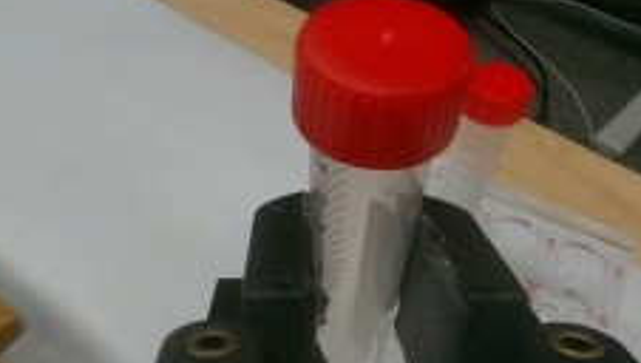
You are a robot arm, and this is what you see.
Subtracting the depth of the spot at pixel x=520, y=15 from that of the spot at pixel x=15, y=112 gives -142.4 cm.
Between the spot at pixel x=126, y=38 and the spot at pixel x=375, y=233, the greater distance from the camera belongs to the spot at pixel x=126, y=38.
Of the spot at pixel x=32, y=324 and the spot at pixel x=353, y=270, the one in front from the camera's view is the spot at pixel x=353, y=270.
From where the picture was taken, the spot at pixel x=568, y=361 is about 6.7 cm away.
